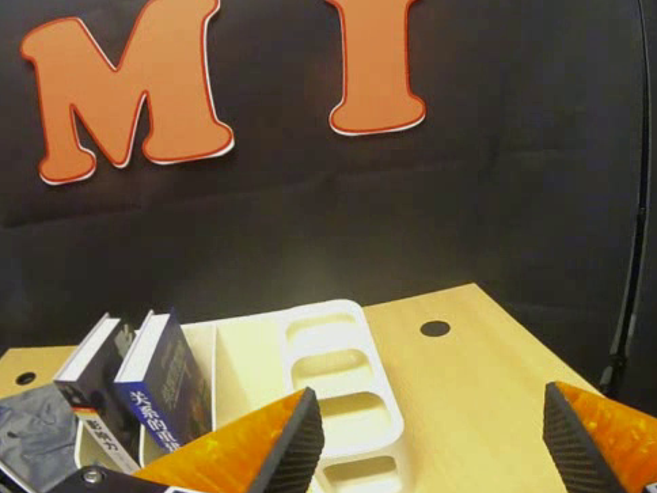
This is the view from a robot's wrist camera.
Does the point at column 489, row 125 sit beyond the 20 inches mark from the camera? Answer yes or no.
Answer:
Yes
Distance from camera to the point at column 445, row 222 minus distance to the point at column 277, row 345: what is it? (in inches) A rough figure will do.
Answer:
9 inches
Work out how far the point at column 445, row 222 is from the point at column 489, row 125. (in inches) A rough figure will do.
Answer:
9 inches
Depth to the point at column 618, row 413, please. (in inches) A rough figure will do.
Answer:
4 inches
